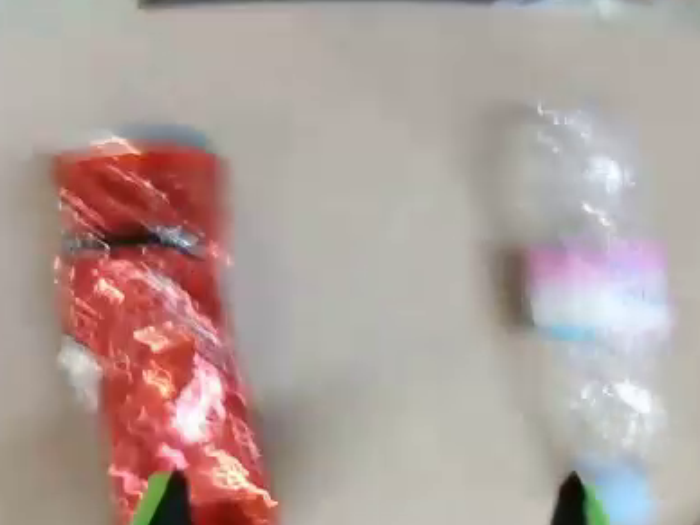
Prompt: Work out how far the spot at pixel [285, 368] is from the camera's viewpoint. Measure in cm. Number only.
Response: 22.5

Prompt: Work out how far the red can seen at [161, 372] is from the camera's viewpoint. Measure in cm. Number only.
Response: 16.5

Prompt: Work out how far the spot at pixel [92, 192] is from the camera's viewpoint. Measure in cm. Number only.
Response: 16.0

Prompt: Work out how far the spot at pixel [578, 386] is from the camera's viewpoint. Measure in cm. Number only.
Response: 25.1

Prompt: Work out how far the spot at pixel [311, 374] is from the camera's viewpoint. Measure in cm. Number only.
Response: 22.9

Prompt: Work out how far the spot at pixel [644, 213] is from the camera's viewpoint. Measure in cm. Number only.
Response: 31.0

